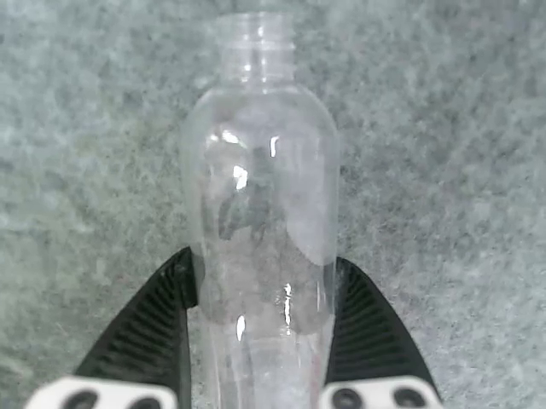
Query: Any idea how far the spot at pixel (117, 341) is from the spot at pixel (92, 100) (m)?
Result: 0.069 m
Query: what's the real distance the spot at pixel (388, 234) to the spot at pixel (525, 267)
In m, please.
Result: 0.059 m
Query: Determine whether the spot at pixel (92, 100) or the spot at pixel (95, 336) is closer to the camera.
Result: The spot at pixel (92, 100)
Query: Find the distance between the spot at pixel (400, 220) and the camera. In m, please.
Result: 0.138 m
Query: Depth check: is the spot at pixel (388, 234) in front of the spot at pixel (117, 341) from the camera's point of view? Write 1 for yes and 0 for no.
Result: 0
Query: Estimate the distance between the camera and the spot at pixel (525, 267). In m, please.
Result: 0.151 m
